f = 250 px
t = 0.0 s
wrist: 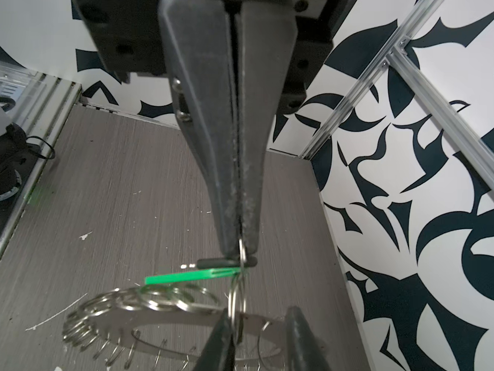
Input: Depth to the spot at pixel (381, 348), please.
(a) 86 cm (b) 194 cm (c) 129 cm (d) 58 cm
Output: (d) 58 cm
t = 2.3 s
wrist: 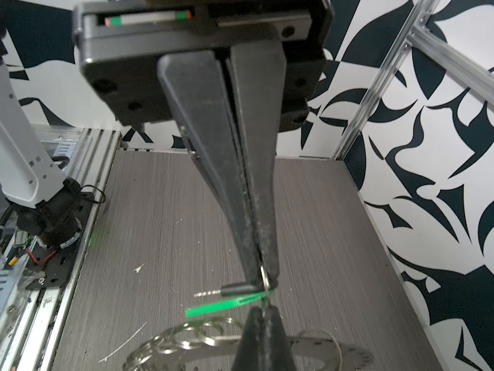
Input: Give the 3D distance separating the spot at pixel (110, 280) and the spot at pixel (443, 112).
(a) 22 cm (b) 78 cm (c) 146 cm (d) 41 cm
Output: (b) 78 cm
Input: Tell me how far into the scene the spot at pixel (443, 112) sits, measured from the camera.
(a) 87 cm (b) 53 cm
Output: (b) 53 cm
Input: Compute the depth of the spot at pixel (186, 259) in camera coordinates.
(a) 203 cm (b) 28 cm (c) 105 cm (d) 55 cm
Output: (d) 55 cm
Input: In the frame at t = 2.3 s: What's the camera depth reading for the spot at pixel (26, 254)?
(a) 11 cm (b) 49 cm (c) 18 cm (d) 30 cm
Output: (b) 49 cm
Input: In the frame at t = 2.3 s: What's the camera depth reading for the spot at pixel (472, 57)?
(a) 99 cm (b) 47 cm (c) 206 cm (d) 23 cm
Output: (b) 47 cm
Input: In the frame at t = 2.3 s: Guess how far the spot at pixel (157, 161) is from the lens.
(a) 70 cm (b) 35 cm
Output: (a) 70 cm
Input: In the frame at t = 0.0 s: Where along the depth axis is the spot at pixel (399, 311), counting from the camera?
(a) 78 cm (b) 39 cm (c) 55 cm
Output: (c) 55 cm
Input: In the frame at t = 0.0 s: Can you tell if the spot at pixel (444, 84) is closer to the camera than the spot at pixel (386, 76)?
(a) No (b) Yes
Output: (b) Yes
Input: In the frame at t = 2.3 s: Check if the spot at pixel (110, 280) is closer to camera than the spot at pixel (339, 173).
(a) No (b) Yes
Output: (b) Yes
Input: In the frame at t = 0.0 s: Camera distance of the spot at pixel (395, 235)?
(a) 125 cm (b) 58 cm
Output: (b) 58 cm
